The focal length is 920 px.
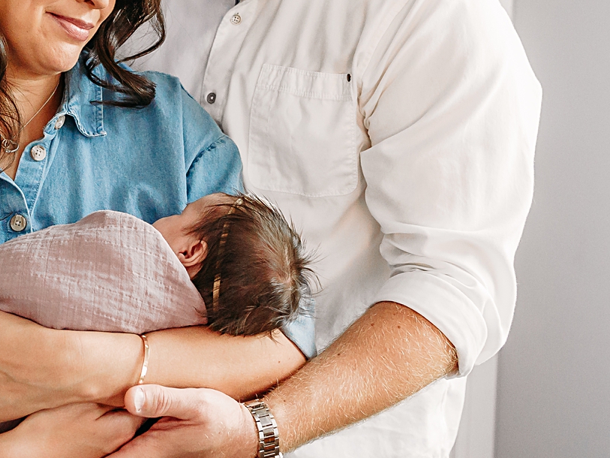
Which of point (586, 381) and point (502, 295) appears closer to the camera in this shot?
point (502, 295)

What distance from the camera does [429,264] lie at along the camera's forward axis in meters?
1.21

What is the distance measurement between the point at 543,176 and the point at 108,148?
1451 mm

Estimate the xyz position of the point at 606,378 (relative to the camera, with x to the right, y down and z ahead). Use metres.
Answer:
(0.64, 0.31, 2.12)

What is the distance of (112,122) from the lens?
1085 millimetres

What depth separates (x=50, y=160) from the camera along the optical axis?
1.05 metres

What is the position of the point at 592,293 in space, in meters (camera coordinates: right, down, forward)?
(0.62, 0.14, 2.15)

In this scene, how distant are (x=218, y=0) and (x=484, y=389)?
156 cm

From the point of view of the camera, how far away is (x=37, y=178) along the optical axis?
3.41 feet

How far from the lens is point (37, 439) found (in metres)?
0.92

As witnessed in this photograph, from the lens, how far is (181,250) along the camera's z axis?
1032 mm

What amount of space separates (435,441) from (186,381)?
0.59 m

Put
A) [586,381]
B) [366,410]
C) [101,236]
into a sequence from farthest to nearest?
1. [586,381]
2. [366,410]
3. [101,236]

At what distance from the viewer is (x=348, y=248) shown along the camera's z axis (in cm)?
135

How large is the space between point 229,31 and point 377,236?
0.37 meters

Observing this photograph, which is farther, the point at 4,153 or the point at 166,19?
the point at 166,19

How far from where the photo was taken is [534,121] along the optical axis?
1.30 m

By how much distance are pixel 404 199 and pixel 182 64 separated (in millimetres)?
419

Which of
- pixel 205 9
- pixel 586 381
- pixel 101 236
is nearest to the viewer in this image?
pixel 101 236

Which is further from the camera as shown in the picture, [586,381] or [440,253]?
[586,381]

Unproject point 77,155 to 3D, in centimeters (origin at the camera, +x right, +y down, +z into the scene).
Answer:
(-27, -9, 106)

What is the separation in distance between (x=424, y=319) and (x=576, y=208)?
111cm

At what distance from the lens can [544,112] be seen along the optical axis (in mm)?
2254
